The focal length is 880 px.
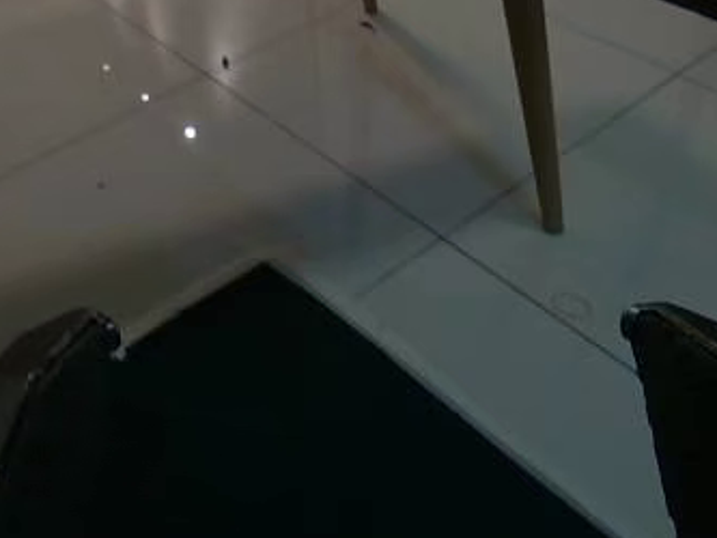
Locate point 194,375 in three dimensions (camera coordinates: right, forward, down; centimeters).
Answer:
(-18.1, 97.2, 11.7)

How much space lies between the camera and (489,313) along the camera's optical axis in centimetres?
104.2

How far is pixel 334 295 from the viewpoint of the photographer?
1.058 metres

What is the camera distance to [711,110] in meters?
1.311

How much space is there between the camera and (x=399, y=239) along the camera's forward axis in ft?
3.682

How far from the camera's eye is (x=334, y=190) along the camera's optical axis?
3.898 feet

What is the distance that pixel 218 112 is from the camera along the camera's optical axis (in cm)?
131.1

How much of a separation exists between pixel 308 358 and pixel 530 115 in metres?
0.378

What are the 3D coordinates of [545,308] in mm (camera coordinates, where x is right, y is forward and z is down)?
(217, 1049, 45)

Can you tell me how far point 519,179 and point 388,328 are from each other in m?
0.319

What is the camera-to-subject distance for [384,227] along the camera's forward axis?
113.8cm

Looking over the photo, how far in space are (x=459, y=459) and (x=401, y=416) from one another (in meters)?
0.075

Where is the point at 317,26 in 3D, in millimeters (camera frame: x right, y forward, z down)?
(-70, 1474, -411)

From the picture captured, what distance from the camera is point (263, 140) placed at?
1.264m

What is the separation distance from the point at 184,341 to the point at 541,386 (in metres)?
0.400

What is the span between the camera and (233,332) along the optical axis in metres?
1.016
